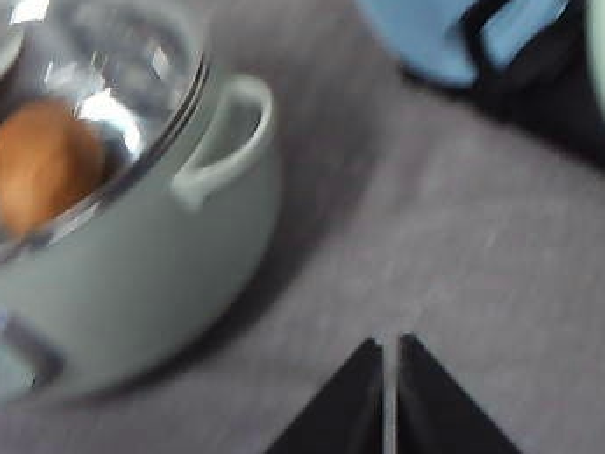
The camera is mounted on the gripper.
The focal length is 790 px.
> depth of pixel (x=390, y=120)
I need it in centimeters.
53.9 centimeters
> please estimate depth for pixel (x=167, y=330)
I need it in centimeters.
42.5 centimeters
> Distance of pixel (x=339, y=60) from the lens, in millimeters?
594 millimeters
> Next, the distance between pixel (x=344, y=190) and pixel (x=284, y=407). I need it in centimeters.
14.9 centimeters
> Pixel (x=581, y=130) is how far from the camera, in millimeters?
454 millimeters
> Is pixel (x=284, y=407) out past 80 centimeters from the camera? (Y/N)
N
